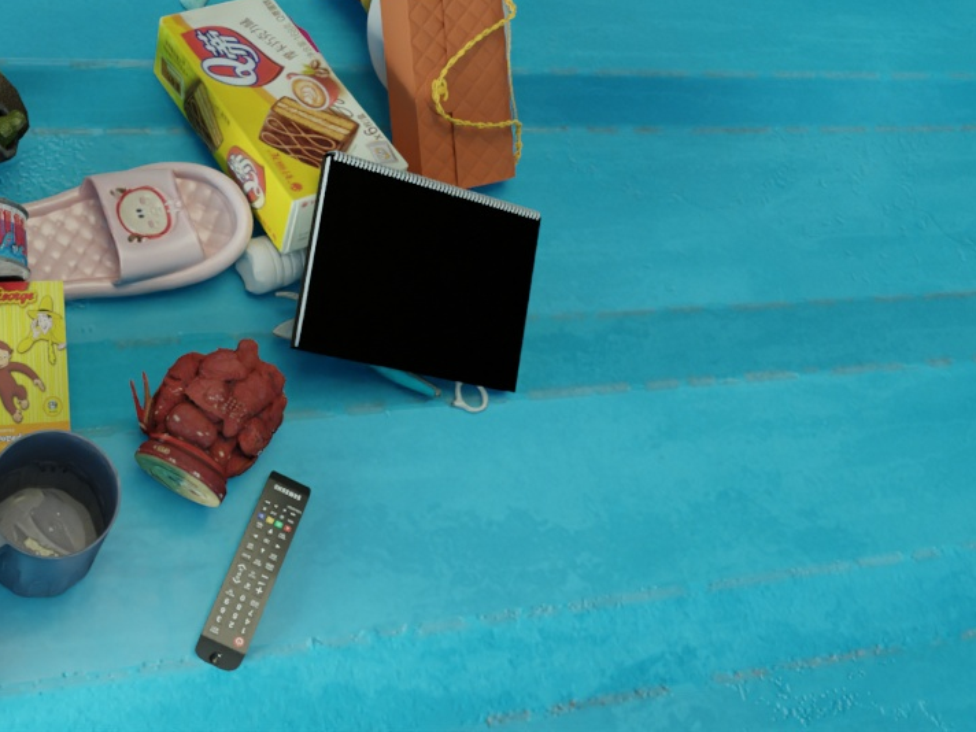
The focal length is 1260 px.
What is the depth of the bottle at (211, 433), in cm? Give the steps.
Edge pixels: (212, 351), (212, 507)
Actual span ≈ 11.1 cm
Apparent span = 507 - 351 = 156 px
Depth = focal length · actual span / apparent span = 1260 · 11.1 / 156 = 89.7 cm
